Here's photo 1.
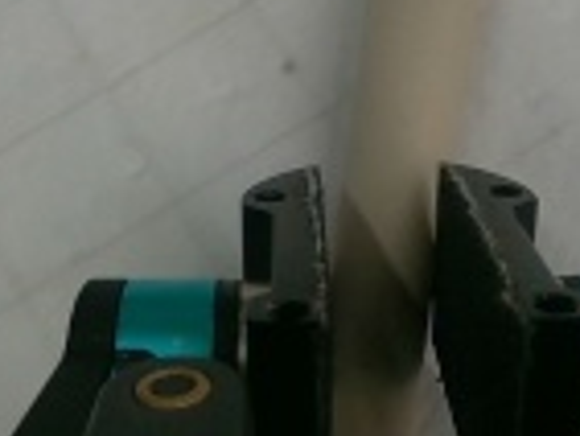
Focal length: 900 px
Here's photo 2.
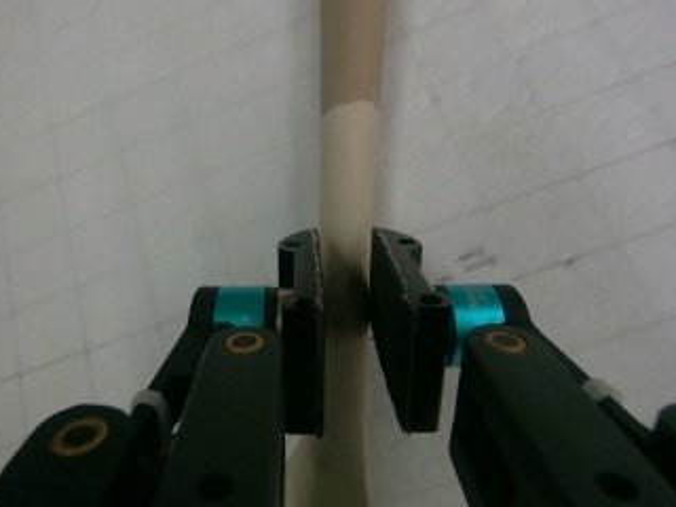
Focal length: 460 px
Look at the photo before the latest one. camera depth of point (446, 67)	102 millimeters
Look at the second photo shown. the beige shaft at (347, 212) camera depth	99 millimeters
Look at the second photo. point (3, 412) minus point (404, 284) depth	48 millimeters
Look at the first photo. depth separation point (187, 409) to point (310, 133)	56 millimeters
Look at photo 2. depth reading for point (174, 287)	129 millimeters
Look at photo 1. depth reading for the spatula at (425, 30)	101 millimeters
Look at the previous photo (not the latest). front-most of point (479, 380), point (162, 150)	Point (479, 380)
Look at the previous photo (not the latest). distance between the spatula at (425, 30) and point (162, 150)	41 millimeters
